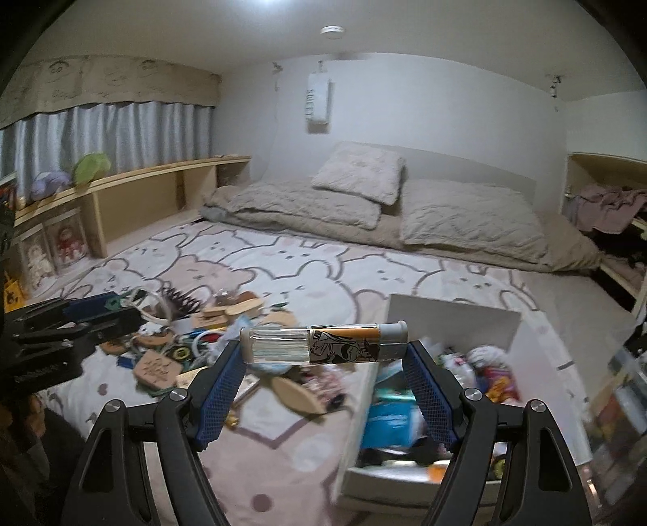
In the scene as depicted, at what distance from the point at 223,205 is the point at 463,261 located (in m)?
1.063

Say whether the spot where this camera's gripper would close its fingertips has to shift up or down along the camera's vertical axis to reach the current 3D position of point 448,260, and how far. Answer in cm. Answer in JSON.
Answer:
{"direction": "up", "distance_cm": 10.3}

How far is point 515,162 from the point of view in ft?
3.148

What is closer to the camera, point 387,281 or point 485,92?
point 387,281

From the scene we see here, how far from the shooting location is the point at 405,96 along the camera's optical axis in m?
1.004

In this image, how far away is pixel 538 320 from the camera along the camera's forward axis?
0.476 metres

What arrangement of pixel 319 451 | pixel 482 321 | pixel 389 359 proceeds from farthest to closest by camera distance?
pixel 482 321, pixel 319 451, pixel 389 359

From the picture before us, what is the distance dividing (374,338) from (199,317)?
47.3 cm

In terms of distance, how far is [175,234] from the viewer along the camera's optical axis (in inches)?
35.85

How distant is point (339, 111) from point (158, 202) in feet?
3.591

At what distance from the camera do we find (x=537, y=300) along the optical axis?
0.550 m

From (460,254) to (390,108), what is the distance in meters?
0.851

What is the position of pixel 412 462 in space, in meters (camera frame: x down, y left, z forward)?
(0.205, -0.096, 0.211)

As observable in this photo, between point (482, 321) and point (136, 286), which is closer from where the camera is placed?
point (482, 321)

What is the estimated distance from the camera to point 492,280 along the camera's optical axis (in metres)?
0.693

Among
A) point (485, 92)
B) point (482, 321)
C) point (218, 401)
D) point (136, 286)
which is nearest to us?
point (218, 401)

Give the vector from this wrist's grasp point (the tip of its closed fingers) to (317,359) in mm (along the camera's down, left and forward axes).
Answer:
(1, 5, -19)

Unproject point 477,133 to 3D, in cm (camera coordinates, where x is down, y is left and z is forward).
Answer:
(-76.5, -80.0, 97.5)

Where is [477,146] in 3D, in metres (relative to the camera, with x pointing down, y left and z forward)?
(-0.699, -0.803, 1.009)

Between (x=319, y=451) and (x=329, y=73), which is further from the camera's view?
(x=329, y=73)

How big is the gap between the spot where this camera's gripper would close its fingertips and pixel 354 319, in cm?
40.1

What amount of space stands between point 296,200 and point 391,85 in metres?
0.833

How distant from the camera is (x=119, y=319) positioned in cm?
12.4

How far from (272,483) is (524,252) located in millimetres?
1072

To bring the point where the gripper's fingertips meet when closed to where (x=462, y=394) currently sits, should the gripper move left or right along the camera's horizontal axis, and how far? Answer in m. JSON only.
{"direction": "right", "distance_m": 0.047}

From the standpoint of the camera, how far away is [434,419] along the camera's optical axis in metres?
0.074

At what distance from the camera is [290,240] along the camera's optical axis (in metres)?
0.946
